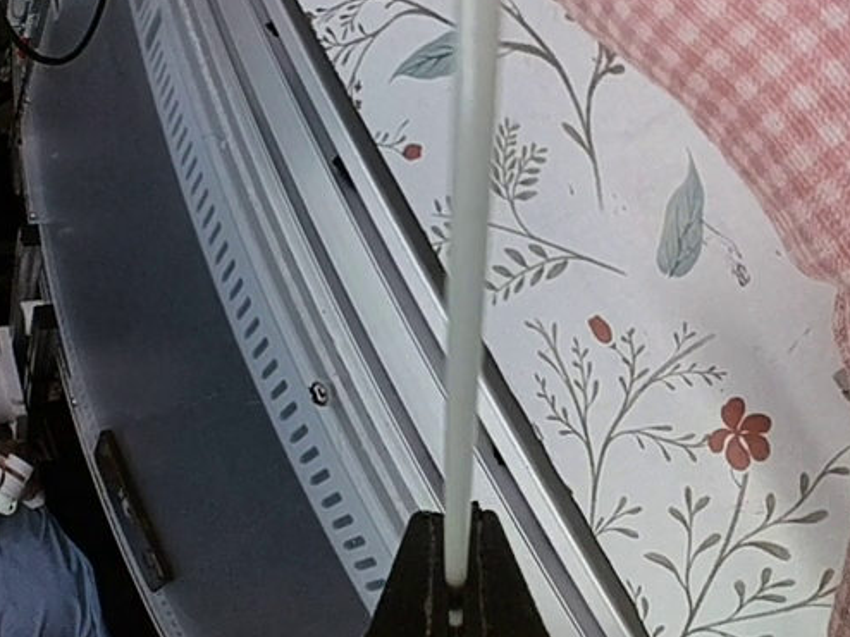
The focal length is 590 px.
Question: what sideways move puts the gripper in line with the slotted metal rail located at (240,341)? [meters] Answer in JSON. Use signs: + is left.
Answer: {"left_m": 0.105}

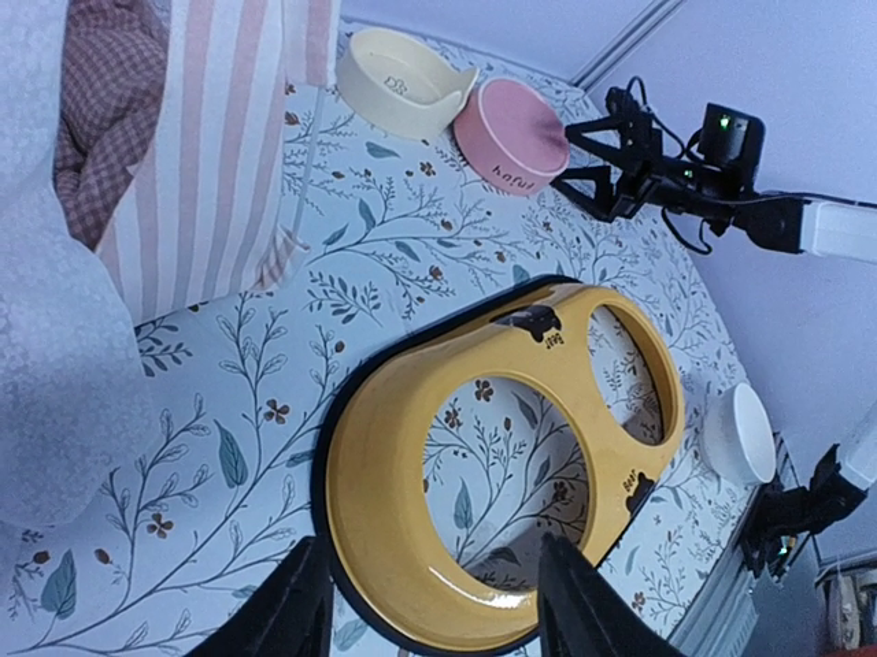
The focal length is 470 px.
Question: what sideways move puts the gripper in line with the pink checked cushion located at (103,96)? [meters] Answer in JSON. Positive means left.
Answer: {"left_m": 0.175}

